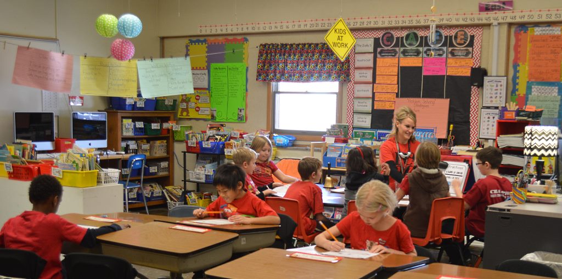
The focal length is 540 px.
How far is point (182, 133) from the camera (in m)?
8.750
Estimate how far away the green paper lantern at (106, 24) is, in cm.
672.7
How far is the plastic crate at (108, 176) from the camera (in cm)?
500.4
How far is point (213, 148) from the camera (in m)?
7.805
